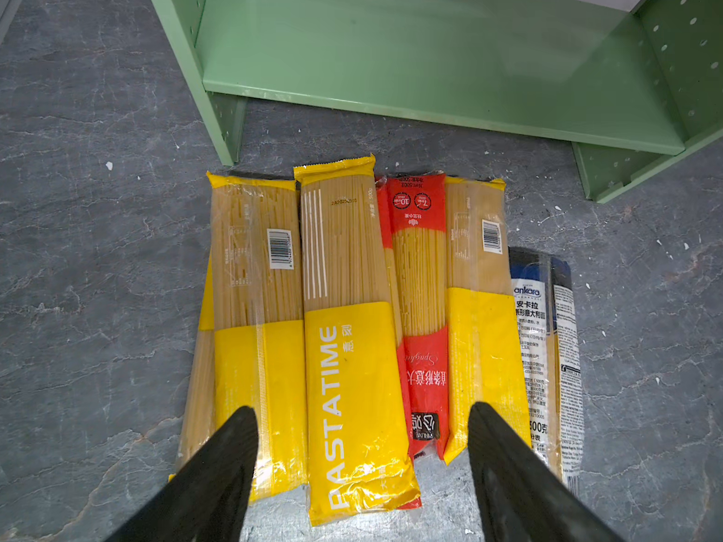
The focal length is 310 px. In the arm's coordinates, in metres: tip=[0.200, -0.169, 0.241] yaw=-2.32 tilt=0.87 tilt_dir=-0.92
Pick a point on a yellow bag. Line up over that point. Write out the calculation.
Yellow bag: pixel (360, 462)
Where the gripper would land: (322, 403)
Gap right in the image ≈ 0.030 m
Gap up in the image ≈ -0.040 m
Image right, in the arm's axes = (cos(yaw), sin(yaw)) = (cos(-2.32), sin(-2.32)) = (-0.681, -0.732)
Image up, in the arm's axes = (-sin(yaw), cos(yaw)) = (0.732, -0.681)
Move = gap right × image right + gap up × image up = 0.030 × (-0.681, -0.732) + (-0.040) × (0.732, -0.681) = (-0.050, 0.005) m
Target = tip + move = (0.200, -0.169) + (-0.050, 0.005) = (0.150, -0.164) m
Length of the move = √((-0.050)² + 0.005²) = 0.050 m
Lined up already (within 0.02 m)? 0.050 ≥ 0.02, so no
